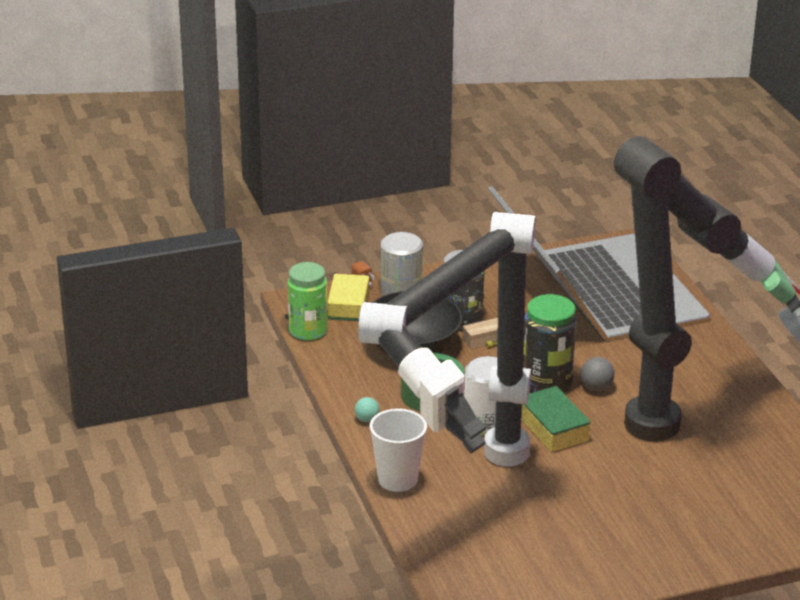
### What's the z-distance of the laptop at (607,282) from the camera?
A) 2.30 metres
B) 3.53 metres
B

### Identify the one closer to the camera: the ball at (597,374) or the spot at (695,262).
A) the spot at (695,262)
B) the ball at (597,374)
B

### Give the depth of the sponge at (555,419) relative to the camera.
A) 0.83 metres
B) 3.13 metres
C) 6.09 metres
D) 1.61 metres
B

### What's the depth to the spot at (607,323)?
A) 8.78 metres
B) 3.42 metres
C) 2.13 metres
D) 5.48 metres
B

